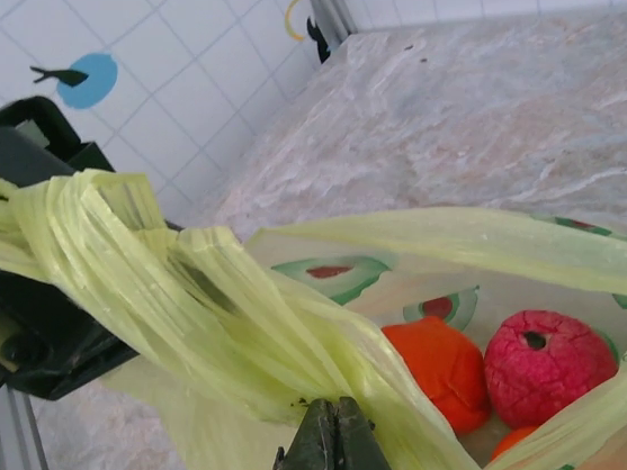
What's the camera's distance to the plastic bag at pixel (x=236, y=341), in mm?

Depth: 104mm.

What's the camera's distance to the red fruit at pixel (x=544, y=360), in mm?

Depth: 219mm.

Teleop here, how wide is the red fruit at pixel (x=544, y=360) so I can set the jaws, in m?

0.063m, roughly.

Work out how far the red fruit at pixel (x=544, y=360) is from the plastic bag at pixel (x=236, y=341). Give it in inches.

Close to 6.9in.

